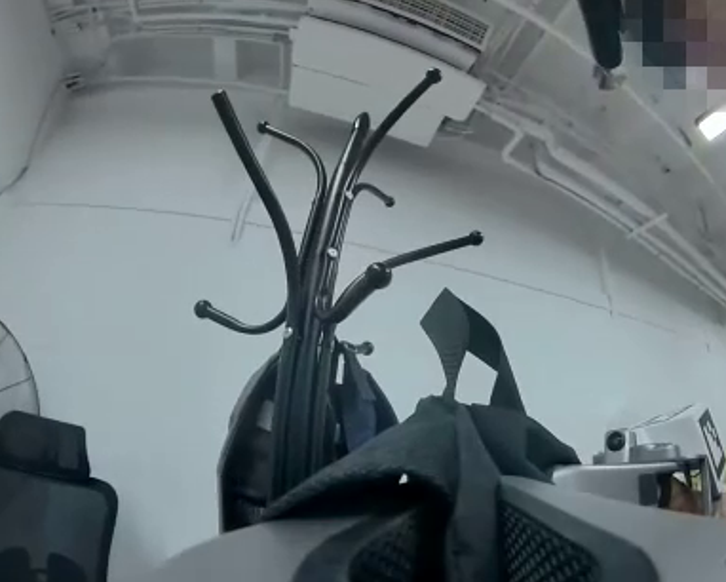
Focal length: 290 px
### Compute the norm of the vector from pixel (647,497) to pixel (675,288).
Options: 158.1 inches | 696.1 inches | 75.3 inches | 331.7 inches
158.1 inches

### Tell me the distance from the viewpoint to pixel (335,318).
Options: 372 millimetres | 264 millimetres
264 millimetres

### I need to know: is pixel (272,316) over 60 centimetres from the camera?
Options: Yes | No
Yes

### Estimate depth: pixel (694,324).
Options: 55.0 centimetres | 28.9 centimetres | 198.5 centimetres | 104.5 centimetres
198.5 centimetres

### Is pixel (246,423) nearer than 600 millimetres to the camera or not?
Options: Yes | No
Yes

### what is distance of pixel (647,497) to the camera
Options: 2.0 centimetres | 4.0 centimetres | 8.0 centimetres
8.0 centimetres

